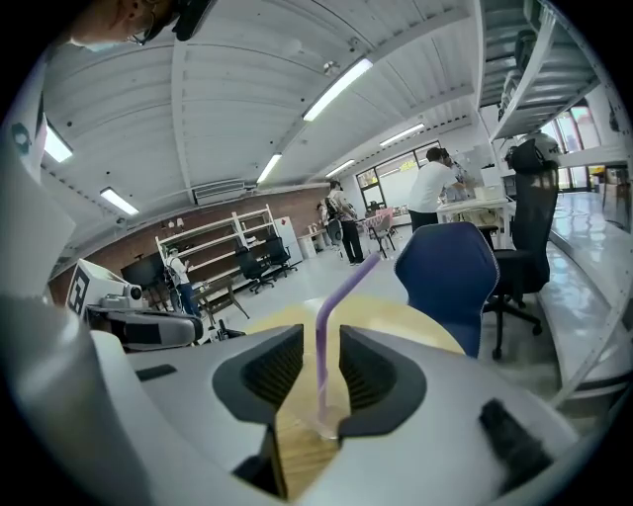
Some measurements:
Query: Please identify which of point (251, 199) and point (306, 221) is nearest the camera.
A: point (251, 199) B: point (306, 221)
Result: A
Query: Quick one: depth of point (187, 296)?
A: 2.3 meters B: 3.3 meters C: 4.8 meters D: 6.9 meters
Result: A
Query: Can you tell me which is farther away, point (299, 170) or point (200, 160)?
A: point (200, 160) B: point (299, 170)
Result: B
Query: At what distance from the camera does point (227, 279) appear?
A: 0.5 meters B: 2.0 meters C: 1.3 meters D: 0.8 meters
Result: B
